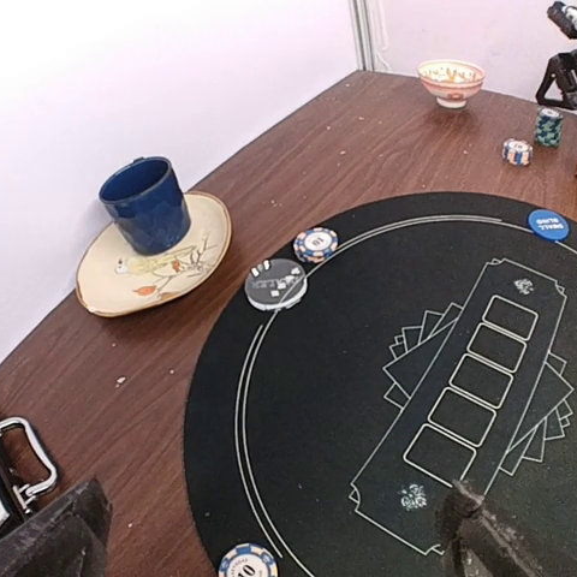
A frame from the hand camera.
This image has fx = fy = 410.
How much farther forward along the approach axis is the chip at (247, 559) than the fingertips? -> About 7.8 cm along the axis.
Where's the chip at (247, 559) relative to the claw, left or right? -> For the chip at (247, 559), it's left.
What left-right and up-down translation of the end effector aligns it with the blue disc at (548, 225), leaving depth alone? -> Shift 29.7 cm right and 1.2 cm up.
From this vantage point, how far off is the blue disc at (548, 225)? -> It's roughly 36.1 cm from the lens.
